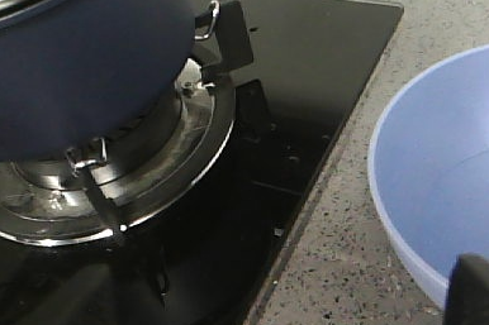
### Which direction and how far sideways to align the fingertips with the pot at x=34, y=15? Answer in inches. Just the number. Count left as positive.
3.9

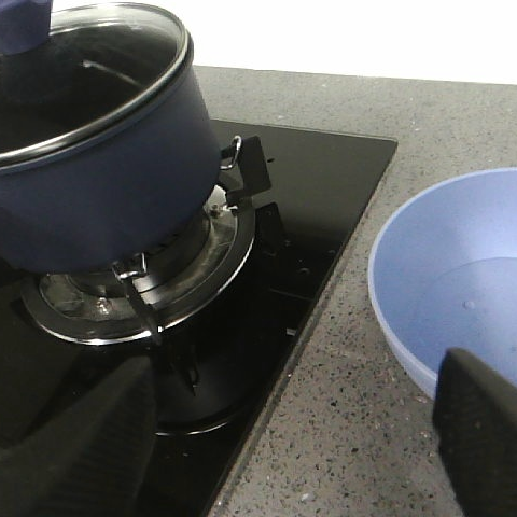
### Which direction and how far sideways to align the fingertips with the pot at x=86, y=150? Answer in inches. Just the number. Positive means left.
4.0

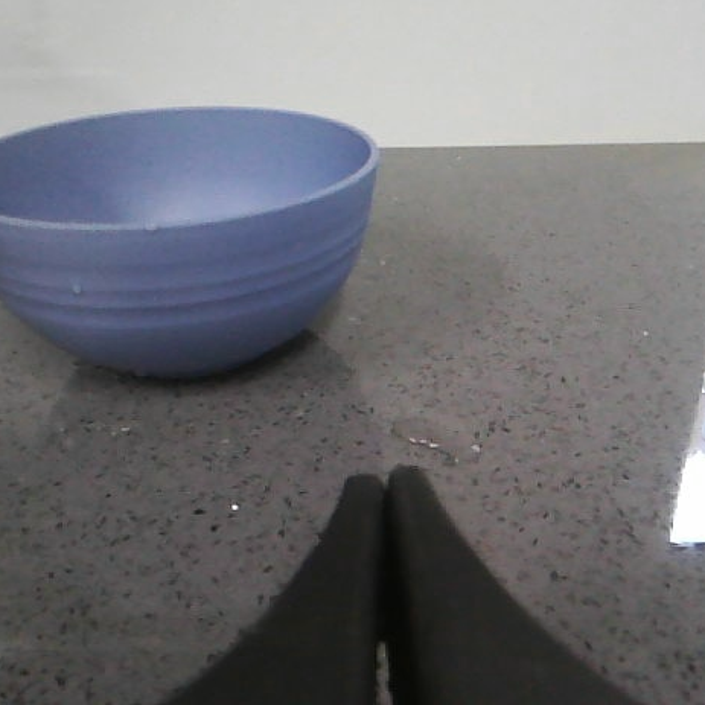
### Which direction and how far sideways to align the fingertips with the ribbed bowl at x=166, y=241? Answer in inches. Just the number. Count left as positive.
2.3

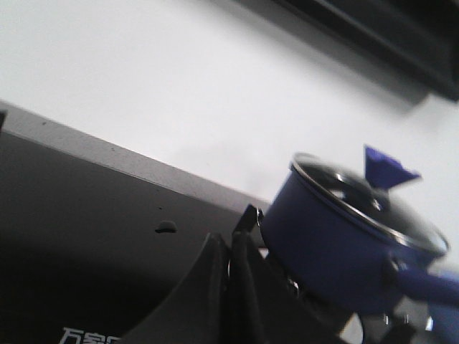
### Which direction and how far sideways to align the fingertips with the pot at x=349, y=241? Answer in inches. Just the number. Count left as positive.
-4.0

